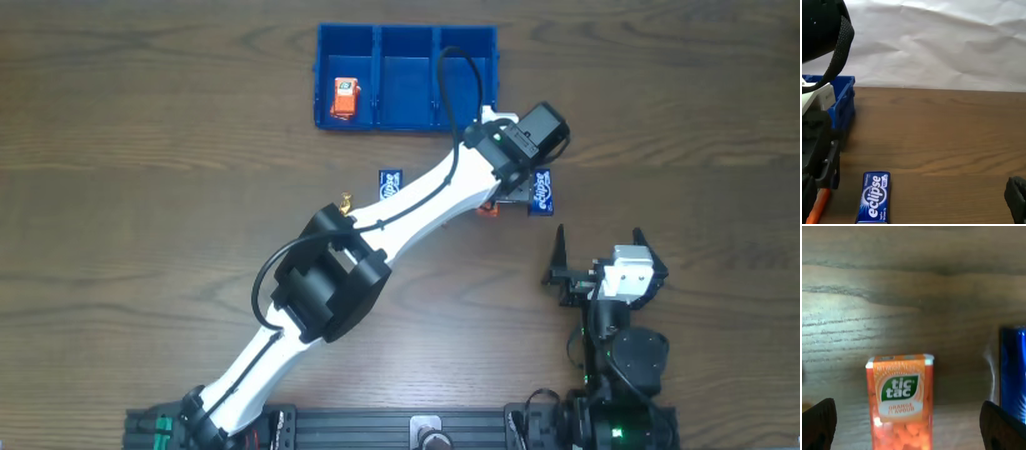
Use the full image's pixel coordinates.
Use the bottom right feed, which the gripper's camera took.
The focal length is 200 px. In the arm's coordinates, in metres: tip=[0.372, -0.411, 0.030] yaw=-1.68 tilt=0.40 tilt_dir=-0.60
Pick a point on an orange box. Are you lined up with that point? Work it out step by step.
Orange box: pixel (899, 391)
Where the gripper would land: (900, 398)
Error right in the picture ≈ 0.000 m
Error up in the picture ≈ 0.004 m
Picture right, in the arm's axes = (cos(yaw), sin(yaw)) = (cos(-1.68), sin(-1.68)) = (-0.109, -0.994)
Picture up, in the arm's axes = (-sin(yaw), cos(yaw)) = (0.994, -0.109)
Move = error right × picture right + error up × picture up = 0.000 × (-0.109, -0.994) + 0.004 × (0.994, -0.109) = (0.004, 0.000) m
New position = tip + move = (0.372, -0.411) + (0.004, 0.000) = (0.376, -0.411) m
Distance to move = √(0.004² + 0.000²) = 0.004 m
Lined up (within 0.02 m)? 0.004 < 0.02, so yes
